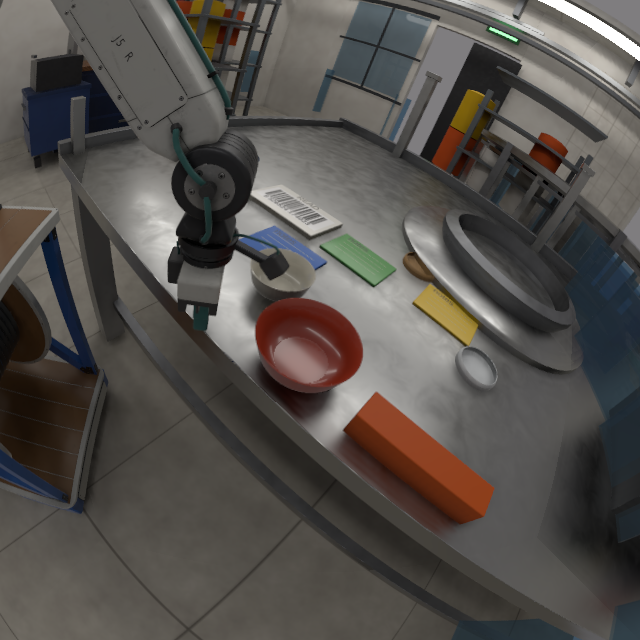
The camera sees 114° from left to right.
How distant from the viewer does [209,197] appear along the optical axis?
0.26 meters

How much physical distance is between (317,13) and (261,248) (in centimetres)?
603.1

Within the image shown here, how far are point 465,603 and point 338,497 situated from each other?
786mm

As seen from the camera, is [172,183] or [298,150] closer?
[172,183]

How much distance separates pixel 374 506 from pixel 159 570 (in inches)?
35.77

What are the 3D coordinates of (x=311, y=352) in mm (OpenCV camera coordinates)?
(-13, 48, 472)

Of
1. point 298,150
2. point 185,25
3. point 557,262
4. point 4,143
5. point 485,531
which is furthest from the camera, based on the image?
point 4,143

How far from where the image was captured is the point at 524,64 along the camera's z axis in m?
2.62

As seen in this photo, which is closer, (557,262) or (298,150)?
(298,150)

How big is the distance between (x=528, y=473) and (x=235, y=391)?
3.750 ft

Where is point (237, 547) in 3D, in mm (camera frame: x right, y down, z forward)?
(-285, 785, 891)

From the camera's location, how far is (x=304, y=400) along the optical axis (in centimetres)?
42.1

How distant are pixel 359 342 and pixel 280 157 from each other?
84.8 cm

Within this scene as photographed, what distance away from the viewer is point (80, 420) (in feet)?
2.80

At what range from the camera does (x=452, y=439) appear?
0.45 metres

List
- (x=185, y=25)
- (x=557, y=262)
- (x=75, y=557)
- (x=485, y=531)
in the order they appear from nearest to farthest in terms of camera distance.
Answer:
(x=185, y=25) → (x=485, y=531) → (x=75, y=557) → (x=557, y=262)

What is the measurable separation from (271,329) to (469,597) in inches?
57.16

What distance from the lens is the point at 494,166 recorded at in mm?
1862

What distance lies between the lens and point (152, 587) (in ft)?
2.26

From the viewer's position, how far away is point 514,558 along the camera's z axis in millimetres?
322

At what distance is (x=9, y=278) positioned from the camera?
0.40m

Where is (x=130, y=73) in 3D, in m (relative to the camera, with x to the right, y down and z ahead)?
(-0.155, -0.201, 0.175)

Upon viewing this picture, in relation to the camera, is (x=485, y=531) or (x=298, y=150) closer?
(x=485, y=531)
